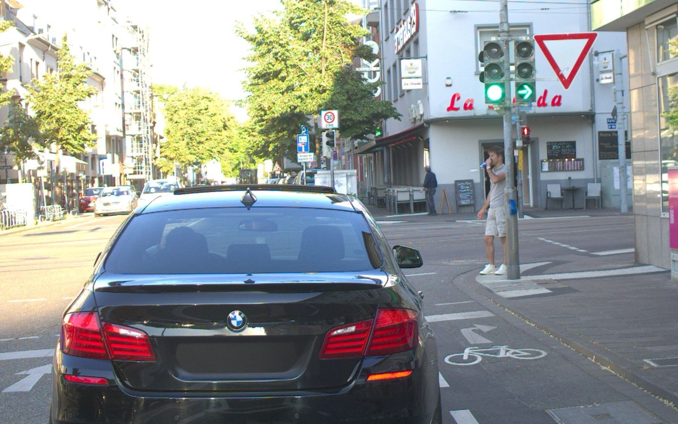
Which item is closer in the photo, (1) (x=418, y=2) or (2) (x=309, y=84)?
(2) (x=309, y=84)

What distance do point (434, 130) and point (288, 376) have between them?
43.9 metres

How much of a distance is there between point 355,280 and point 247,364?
0.61 m

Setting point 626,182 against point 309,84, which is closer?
point 626,182

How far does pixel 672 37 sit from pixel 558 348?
24.7 feet

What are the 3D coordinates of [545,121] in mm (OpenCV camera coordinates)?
(7094, -3083, 46856)

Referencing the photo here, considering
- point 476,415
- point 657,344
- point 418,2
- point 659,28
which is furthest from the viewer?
point 418,2

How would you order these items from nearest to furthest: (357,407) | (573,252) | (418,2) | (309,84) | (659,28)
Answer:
(357,407), (659,28), (573,252), (309,84), (418,2)

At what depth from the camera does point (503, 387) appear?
31.7 ft

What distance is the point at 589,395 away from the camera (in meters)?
9.10

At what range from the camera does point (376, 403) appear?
5.74 metres

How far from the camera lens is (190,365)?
581 centimetres

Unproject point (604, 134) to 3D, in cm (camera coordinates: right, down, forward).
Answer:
(913, -266, 4703)

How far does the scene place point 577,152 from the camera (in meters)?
46.9

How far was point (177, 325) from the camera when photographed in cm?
579

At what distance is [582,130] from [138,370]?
139ft

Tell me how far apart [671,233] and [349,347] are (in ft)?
42.2

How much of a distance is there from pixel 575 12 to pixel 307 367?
42.6 metres

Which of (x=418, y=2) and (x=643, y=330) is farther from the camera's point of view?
(x=418, y=2)

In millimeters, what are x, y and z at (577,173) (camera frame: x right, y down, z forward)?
(8204, -1306, 46928)

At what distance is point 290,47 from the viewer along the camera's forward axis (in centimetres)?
4952

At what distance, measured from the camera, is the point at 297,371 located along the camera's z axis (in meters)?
5.84

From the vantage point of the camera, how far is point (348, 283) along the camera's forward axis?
5788 mm
